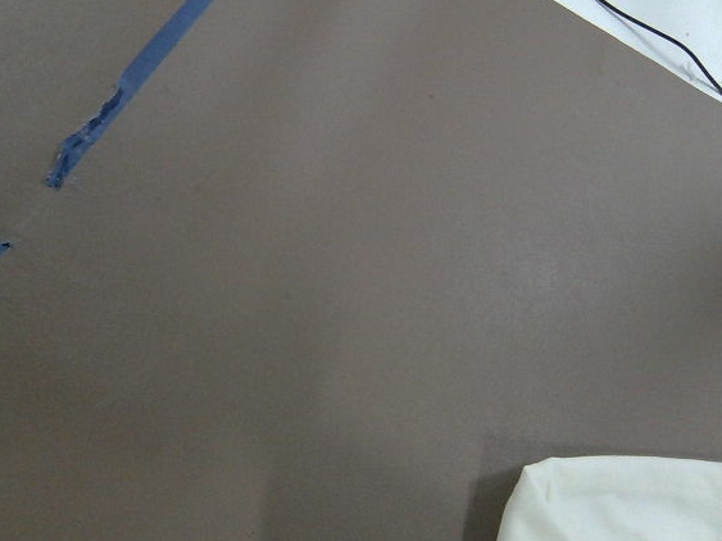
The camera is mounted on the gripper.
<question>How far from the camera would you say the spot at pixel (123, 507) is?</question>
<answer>0.196 m.</answer>
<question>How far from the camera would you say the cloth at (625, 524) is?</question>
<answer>0.248 m.</answer>
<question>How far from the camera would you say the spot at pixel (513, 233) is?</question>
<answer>0.289 m.</answer>
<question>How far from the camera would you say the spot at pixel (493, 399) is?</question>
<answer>0.253 m.</answer>
